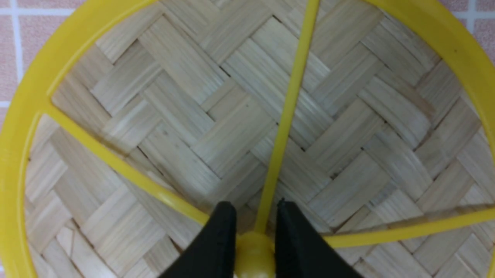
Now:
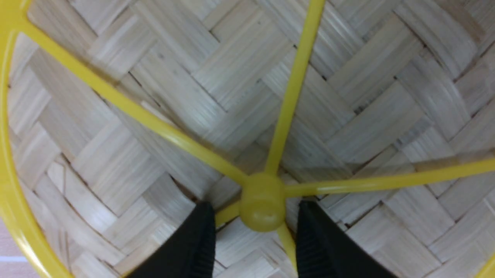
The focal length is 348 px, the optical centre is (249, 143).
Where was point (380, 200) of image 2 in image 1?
[360, 257]
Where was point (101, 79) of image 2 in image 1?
[113, 153]
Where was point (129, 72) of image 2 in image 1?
[137, 146]
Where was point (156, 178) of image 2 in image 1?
[157, 240]
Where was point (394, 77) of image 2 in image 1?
[361, 148]
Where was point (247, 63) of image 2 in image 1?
[237, 137]
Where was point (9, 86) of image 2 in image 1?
[29, 159]
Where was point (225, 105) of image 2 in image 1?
[219, 173]
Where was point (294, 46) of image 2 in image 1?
[277, 124]
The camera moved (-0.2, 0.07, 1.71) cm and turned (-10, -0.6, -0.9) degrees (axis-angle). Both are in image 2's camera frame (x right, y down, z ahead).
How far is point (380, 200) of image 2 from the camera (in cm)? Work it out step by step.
In image 1: (360, 257)
Lens distortion: small
With the camera's turn undone = (360, 257) rotated by (10, 0.6, 0.9) degrees = (358, 195)
Disparity in x = 358 - 380 = -22 px
Pixels from centre = 358 - 249 = 109 px
Depth = (focal length * move right - pixels from centre * move ahead) / disparity = (348 * (-0.2) - 109 * 1.71) / (-22) = (-69.6 - 186.39) / (-22) = -255.99 / (-22) = 11.6 cm
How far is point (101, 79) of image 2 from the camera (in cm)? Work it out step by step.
In image 1: (113, 153)
Lens distortion: small
With the camera's turn undone = (113, 153) rotated by (10, 0.6, 0.9) degrees = (116, 90)
Disparity in x = 116 - 101 = 15 px
Pixels from centre = 116 - 249 = -133 px
Depth = (focal length * move right - pixels from centre * move ahead) / disparity = (348 * (-0.2) - (-133) * 1.71) / 15 = (-69.6 - (-227.43)) / 15 = 157.83 / 15 = 10.5 cm
